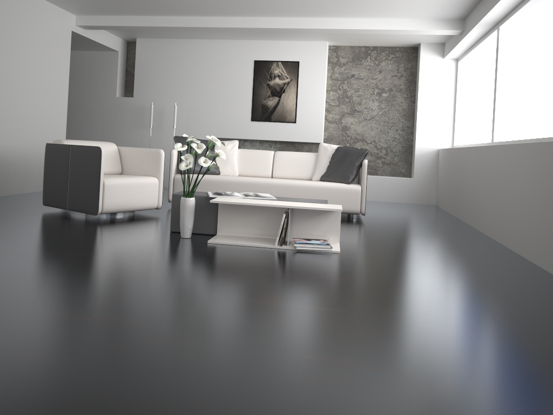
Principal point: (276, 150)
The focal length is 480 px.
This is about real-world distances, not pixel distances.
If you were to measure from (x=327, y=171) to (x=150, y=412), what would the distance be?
445 centimetres

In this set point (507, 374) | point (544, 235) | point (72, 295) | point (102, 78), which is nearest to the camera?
point (507, 374)

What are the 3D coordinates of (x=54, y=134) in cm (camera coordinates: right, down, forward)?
(-305, -22, 652)

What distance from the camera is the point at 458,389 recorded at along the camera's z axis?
1.47 metres

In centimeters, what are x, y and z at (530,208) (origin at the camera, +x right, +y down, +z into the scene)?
(189, 44, 354)

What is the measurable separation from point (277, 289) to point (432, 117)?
5637 millimetres

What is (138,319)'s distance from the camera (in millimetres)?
1916

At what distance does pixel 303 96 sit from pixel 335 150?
6.92 feet

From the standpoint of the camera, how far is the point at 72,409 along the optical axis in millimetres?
1250

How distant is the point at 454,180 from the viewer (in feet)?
20.2

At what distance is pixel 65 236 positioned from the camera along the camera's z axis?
3469 mm

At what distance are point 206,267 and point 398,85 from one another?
5.75m

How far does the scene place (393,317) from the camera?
6.89 ft

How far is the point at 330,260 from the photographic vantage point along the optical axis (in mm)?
3147

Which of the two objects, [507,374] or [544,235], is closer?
[507,374]

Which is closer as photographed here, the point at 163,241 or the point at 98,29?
the point at 163,241

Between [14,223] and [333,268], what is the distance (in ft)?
8.74

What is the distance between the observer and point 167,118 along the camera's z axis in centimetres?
804

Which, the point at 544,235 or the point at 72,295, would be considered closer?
the point at 72,295

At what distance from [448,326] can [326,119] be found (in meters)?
6.00

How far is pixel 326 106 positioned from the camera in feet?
25.9

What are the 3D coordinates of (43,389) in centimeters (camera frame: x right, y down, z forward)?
(-66, 67, 134)

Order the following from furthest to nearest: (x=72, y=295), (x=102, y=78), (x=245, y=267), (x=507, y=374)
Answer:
(x=102, y=78) → (x=245, y=267) → (x=72, y=295) → (x=507, y=374)
